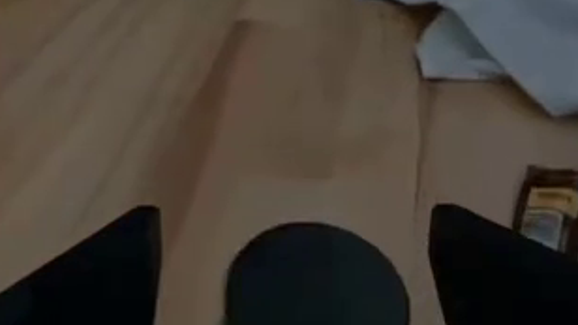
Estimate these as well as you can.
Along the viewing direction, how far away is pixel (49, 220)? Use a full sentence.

The estimated depth of pixel (49, 220) from the camera is 29.8 cm.

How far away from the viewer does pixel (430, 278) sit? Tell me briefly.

Looking through the camera, pixel (430, 278) is about 29.7 cm away.

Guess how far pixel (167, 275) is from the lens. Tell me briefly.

The camera is separated from pixel (167, 275) by 28.2 cm.

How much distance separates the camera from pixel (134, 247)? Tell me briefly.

The camera depth at pixel (134, 247) is 8.7 cm.

